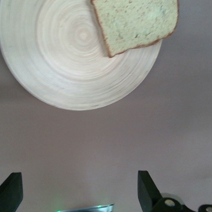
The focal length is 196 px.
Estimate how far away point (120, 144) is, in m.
0.535
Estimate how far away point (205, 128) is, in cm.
58.3
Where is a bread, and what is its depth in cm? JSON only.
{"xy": [137, 16], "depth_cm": 35.2}
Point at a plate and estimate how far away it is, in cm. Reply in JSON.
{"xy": [56, 44], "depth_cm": 38.0}
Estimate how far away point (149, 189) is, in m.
0.119
